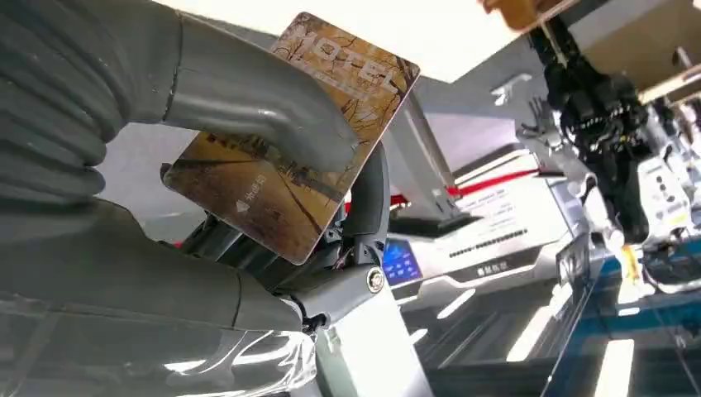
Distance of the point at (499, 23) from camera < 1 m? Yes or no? yes
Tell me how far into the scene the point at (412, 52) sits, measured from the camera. roughly 0.51 m
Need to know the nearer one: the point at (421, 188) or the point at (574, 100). the point at (421, 188)
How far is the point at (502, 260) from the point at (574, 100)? roughly 6.33 m
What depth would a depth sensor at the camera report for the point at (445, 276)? roughly 8.25 m
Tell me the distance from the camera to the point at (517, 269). roughly 7.39 m
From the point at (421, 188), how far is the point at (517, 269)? roughly 6.88 m
